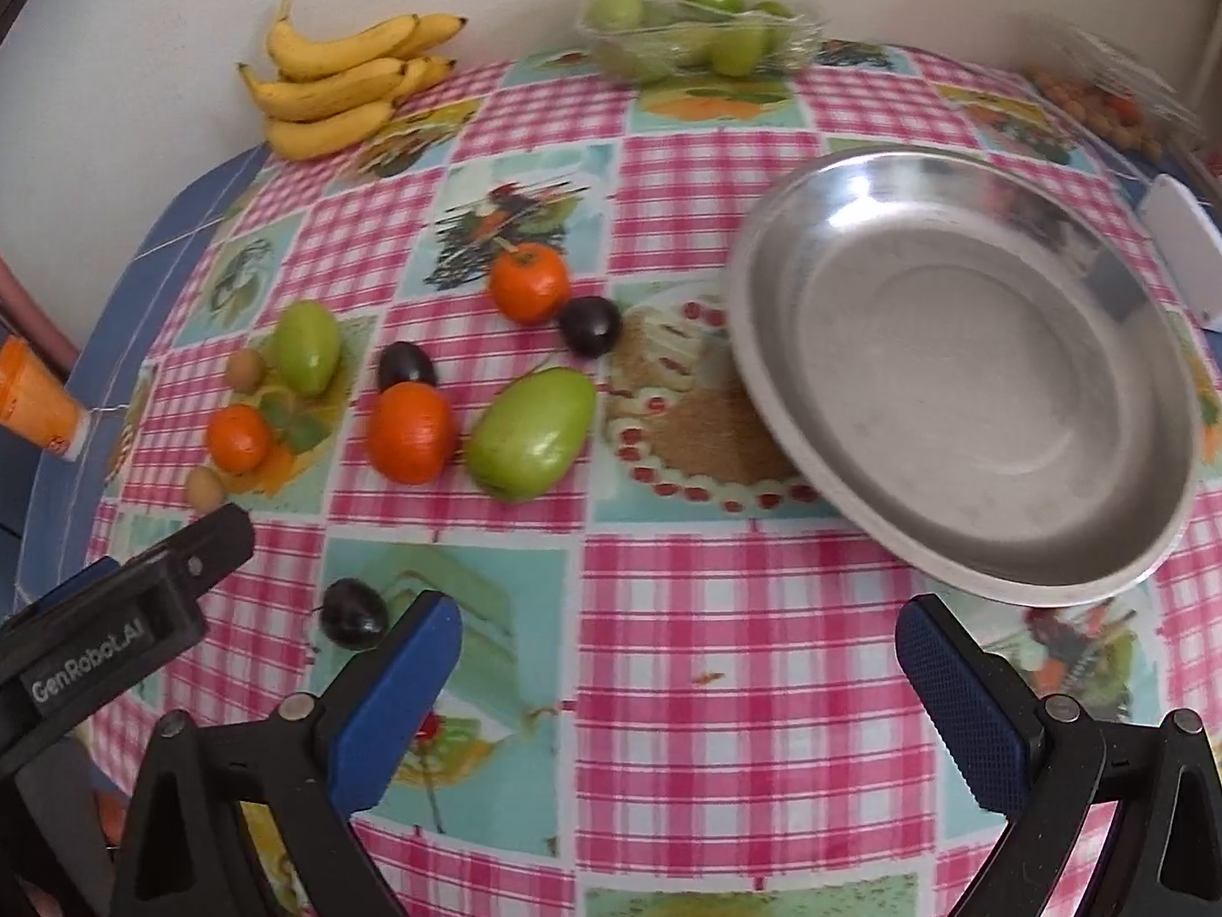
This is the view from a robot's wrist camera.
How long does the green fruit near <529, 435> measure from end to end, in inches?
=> That's around 2.1 inches.
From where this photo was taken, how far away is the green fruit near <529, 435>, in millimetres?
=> Roughly 173 millimetres from the viewpoint.
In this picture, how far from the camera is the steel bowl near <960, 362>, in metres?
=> 0.208 metres.
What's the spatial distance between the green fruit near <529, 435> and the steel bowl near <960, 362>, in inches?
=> It's about 7.2 inches.
